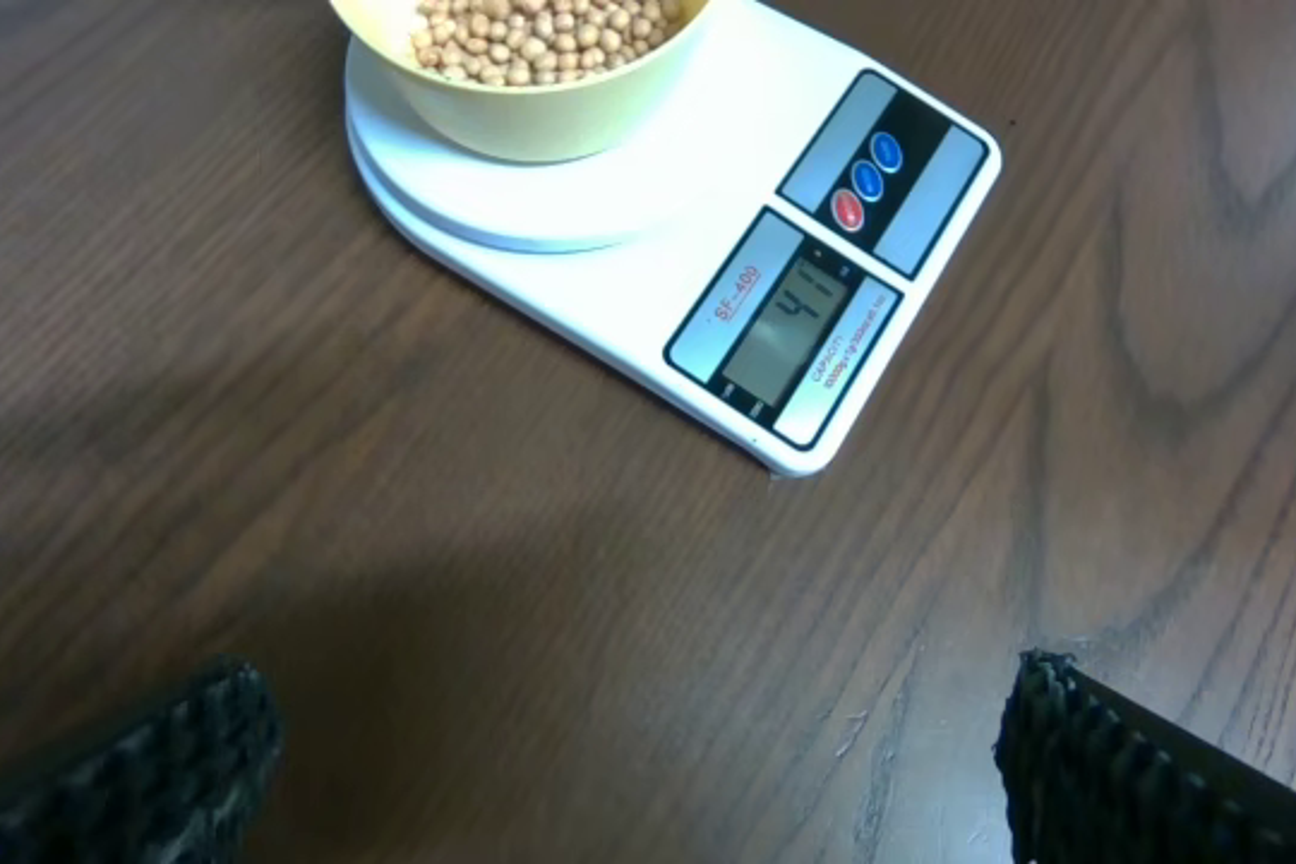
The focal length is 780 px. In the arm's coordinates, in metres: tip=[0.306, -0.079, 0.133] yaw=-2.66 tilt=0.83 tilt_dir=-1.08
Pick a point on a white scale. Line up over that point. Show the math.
White scale: pixel (834, 289)
Where the gripper would land: (643, 727)
Gap right in the picture ≈ 0.061 m
Gap up in the picture ≈ 0.134 m
Picture right, in the arm's axes = (cos(yaw), sin(yaw)) = (cos(-2.66), sin(-2.66)) = (-0.886, -0.463)
Picture up, in the arm's axes = (-sin(yaw), cos(yaw)) = (0.463, -0.886)
Move = gap right × picture right + gap up × picture up = 0.061 × (-0.886, -0.463) + 0.134 × (0.463, -0.886) = (0.008, -0.147) m
New position = tip + move = (0.306, -0.079) + (0.008, -0.147) = (0.314, -0.226) m
Distance to move = √(0.008² + (-0.147)²) = 0.147 m
Already lined up (within 0.02 m)? 0.147 ≥ 0.02, so no
